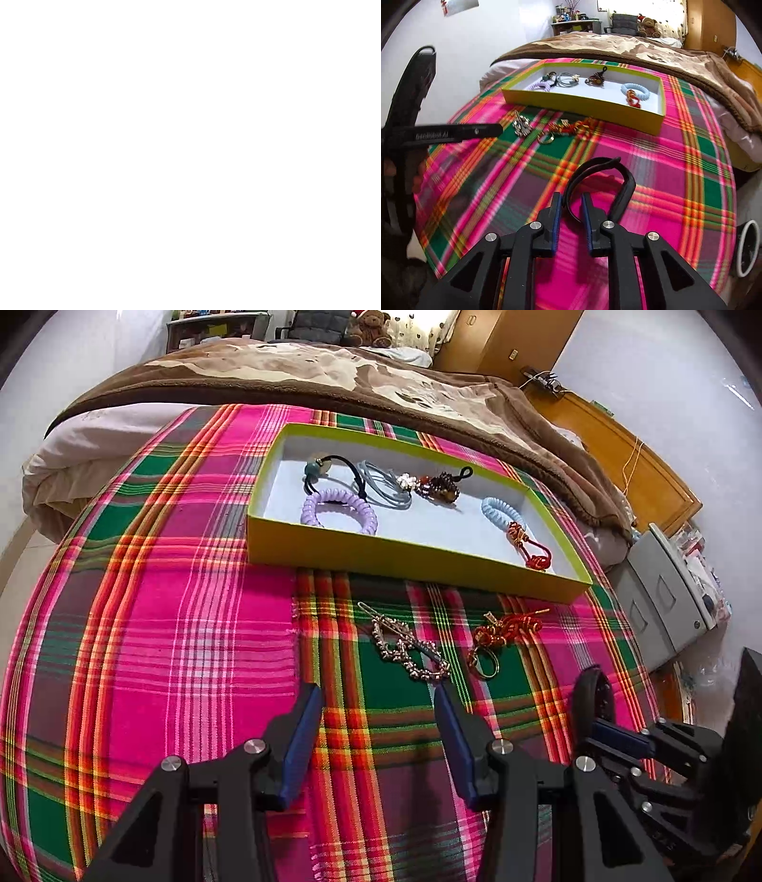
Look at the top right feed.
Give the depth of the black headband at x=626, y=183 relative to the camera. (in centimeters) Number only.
12.5
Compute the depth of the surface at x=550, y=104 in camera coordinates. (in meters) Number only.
0.212
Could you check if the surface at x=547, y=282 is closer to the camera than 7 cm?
no
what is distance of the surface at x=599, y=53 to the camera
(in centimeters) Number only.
45.6
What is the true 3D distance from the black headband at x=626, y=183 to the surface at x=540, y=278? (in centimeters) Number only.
11.3
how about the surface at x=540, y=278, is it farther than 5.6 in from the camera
no
